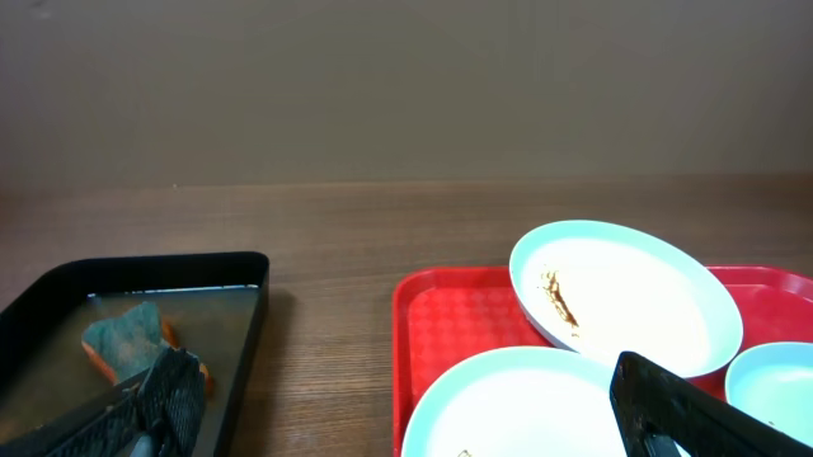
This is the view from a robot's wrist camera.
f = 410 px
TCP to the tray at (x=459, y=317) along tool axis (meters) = 0.217
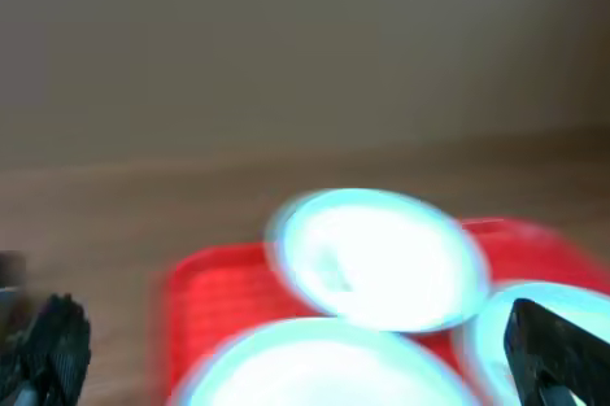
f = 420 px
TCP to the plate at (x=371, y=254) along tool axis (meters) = 0.266
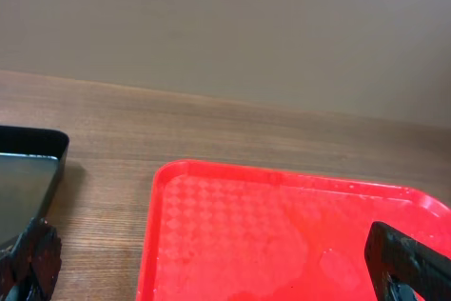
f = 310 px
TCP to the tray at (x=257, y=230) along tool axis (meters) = 0.183
